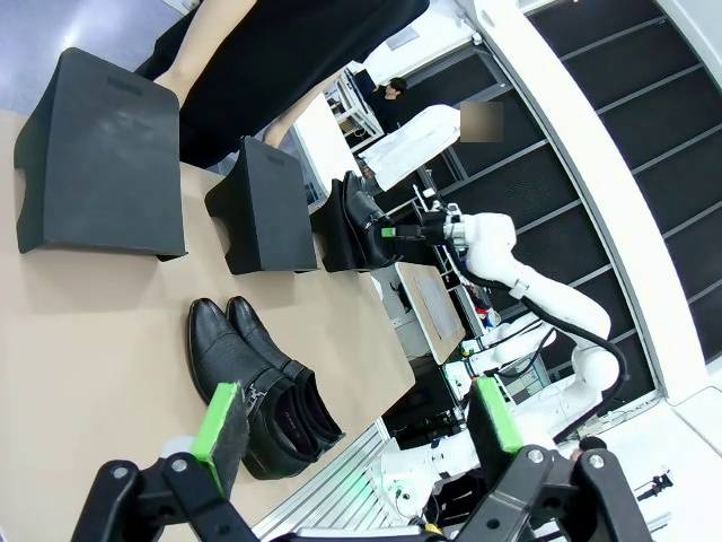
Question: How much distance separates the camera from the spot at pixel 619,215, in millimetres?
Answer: 3887 millimetres

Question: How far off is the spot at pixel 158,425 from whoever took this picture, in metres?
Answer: 0.42 metres

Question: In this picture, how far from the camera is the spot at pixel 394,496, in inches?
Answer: 40 inches

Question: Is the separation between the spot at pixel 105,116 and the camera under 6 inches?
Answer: No

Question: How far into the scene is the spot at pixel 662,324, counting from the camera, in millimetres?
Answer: 3656 millimetres

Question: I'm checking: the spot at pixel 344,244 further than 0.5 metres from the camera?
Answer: Yes

